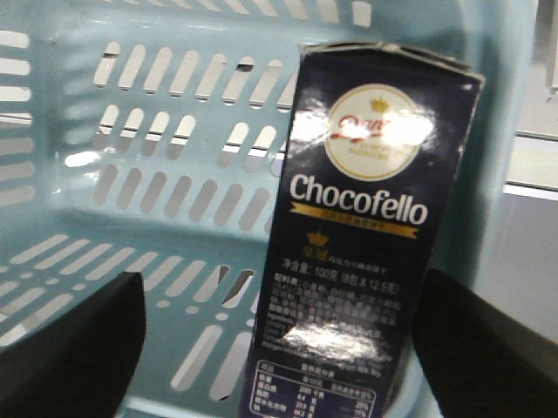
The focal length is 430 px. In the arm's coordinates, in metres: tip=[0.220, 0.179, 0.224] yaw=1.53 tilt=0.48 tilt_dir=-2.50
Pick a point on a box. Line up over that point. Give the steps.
Box: at (366, 236)
Where the gripper would land: (280, 303)
Gap right in the image ~ 0.024 m
Gap up in the image ~ 0.021 m
Image right, in the arm's axes = (cos(yaw), sin(yaw)) = (cos(1.53), sin(1.53)) = (0.041, 0.999)
Image up, in the arm's axes = (-sin(yaw), cos(yaw)) = (-0.999, 0.041)
Move = gap right * image right + gap up * image up = 0.024 * (0.041, 0.999) + 0.021 * (-0.999, 0.041) = (-0.020, 0.025) m
New position = tip + move = (0.220, 0.179) + (-0.020, 0.025) = (0.200, 0.204) m
Length of the move = sqrt((-0.020)**2 + 0.025**2) = 0.032 m
Lined up before moving (within 0.02 m)? 0.032 >= 0.02, so no
